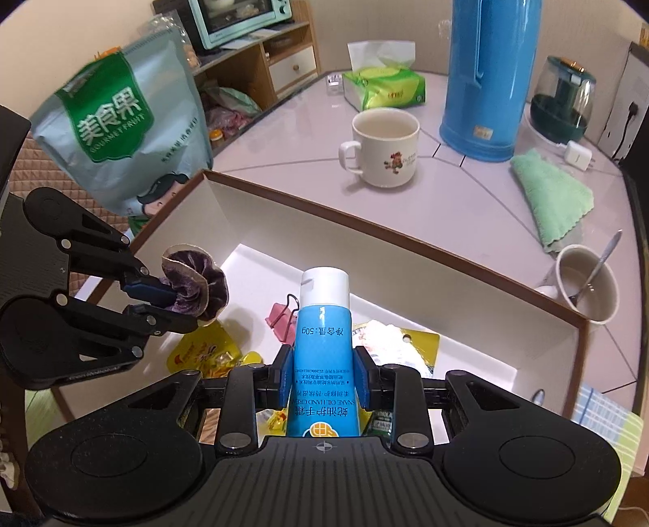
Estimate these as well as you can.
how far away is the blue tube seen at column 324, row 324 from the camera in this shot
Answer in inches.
About 5.3 inches
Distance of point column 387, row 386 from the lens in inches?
About 3.8 inches
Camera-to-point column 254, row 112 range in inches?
About 40.6 inches
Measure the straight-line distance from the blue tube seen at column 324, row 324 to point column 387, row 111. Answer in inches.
About 12.6 inches
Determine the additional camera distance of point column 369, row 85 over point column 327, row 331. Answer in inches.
About 12.4 inches
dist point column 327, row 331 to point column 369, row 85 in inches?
About 19.2 inches
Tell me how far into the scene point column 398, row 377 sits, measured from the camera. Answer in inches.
About 3.6 inches
